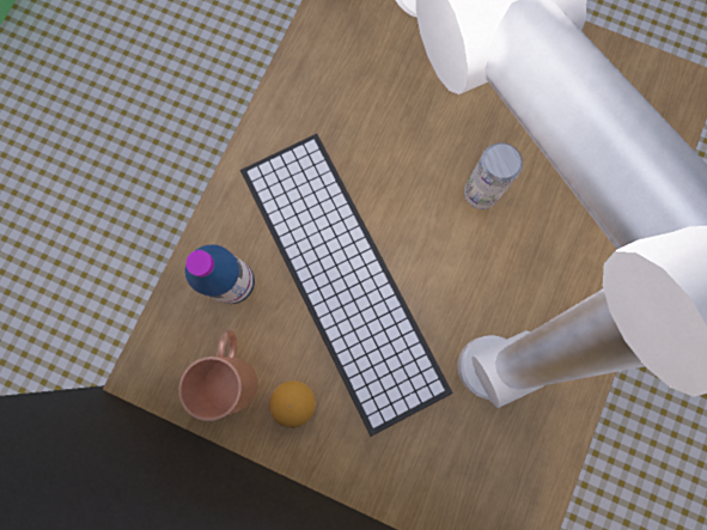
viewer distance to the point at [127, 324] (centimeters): 164
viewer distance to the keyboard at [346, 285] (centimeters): 77
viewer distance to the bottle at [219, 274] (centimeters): 66
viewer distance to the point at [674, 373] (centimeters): 22
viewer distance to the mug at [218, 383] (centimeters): 76
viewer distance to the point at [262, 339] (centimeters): 78
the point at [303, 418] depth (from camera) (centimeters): 71
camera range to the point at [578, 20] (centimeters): 29
